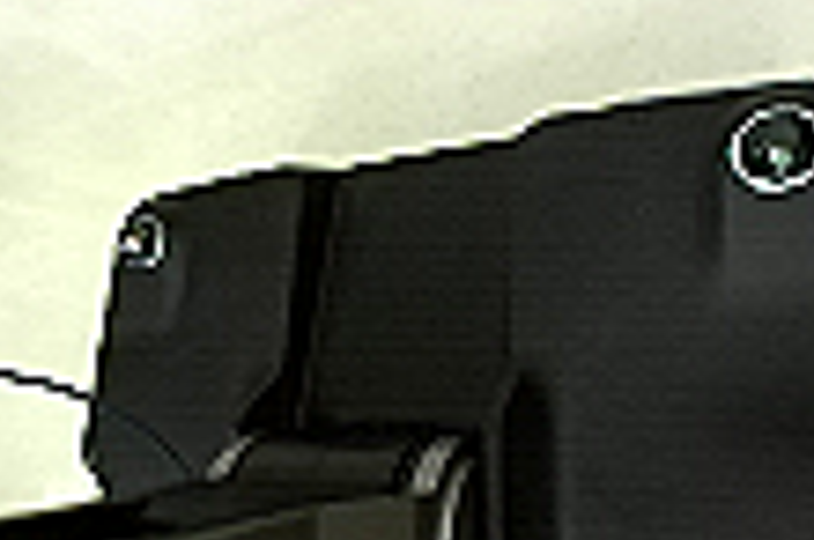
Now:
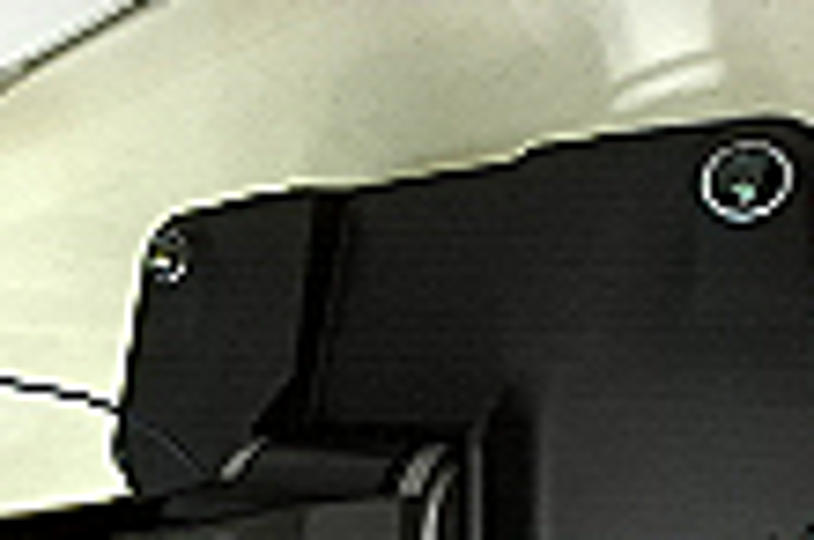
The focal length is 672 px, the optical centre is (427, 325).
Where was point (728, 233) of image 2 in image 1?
[761, 203]
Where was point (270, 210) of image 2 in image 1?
[254, 191]
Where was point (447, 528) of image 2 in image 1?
[463, 531]
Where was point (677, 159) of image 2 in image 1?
[703, 125]
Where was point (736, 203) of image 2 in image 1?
[769, 172]
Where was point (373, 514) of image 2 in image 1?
[383, 515]
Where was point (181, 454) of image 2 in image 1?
[162, 456]
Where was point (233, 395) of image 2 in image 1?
[218, 391]
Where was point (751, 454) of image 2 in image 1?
[792, 445]
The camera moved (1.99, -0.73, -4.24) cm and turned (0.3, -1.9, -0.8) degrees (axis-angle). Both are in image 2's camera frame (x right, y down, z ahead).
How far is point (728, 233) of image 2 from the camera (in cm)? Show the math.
In image 1: (761, 203)
Lens distortion: small
Without the rotation = (761, 203) rotated by (-0.3, 1.9, 0.8) degrees = (791, 209)
Shift in x = 791 − 728 = 63 px
Pixels from centre = 791 − 427 = 364 px
Depth = (focal length × move right − pixels from centre × move ahead) ÷ shift = (672 × 1.99 − 364 × (-4.24)) ÷ 63 = (1337.28 − (-1543.36)) ÷ 63 = 2880.64 ÷ 63 = 45.7 cm
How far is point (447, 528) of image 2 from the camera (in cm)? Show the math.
In image 1: (463, 531)
Lens distortion: small
Without the rotation = (463, 531) rotated by (-0.3, 1.9, 0.8) degrees = (483, 536)
Shift in x = 483 − 447 = 36 px
Pixels from centre = 483 − 427 = 56 px
Depth = (focal length × move right − pixels from centre × move ahead) ÷ shift = (672 × 1.99 − 56 × (-4.24)) ÷ 36 = (1337.28 − (-237.44)) ÷ 36 = 1574.72 ÷ 36 = 43.7 cm
